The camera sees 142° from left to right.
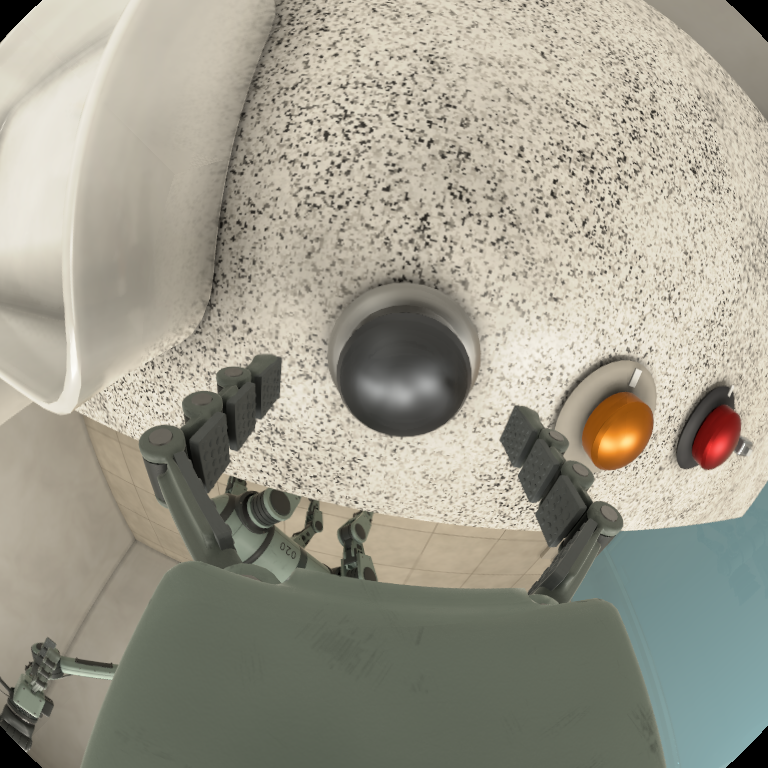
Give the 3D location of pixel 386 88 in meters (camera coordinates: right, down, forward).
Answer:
(0.002, -0.181, 0.128)

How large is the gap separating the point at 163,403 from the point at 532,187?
0.338 meters

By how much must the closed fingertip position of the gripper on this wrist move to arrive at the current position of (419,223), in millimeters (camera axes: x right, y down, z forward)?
(14, -104, 17)

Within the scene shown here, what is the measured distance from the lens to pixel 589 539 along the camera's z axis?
0.070m

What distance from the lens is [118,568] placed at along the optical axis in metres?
1.673

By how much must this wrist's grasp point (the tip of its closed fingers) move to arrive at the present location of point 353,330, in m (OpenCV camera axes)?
(-0.024, -0.039, 0.029)

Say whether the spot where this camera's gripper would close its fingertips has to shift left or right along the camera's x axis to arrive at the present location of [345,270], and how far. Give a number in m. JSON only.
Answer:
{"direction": "left", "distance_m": 0.030}

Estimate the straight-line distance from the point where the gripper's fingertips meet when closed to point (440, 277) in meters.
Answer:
0.084

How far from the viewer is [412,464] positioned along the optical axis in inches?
9.51

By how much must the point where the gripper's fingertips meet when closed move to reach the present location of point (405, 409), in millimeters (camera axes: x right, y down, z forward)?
(5, 5, 15)

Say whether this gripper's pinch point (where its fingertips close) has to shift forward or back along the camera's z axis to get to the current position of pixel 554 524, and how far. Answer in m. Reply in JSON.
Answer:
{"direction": "back", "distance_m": 0.056}

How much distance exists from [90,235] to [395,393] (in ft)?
0.537

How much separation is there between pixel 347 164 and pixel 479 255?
9.8 centimetres

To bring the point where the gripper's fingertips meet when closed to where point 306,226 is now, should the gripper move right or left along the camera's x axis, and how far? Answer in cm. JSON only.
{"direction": "left", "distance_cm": 5.5}

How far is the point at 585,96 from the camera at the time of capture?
112 millimetres

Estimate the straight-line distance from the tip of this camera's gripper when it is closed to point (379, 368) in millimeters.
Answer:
20

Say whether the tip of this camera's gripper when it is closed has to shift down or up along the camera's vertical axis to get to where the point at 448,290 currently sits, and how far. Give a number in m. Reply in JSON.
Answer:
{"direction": "up", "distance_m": 0.066}

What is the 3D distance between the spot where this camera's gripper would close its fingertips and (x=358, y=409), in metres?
0.031

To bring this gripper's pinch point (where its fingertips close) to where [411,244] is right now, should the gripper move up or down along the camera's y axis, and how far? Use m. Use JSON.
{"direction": "up", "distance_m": 0.092}

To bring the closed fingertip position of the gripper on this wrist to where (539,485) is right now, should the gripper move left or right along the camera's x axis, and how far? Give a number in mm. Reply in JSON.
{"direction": "right", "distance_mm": 56}
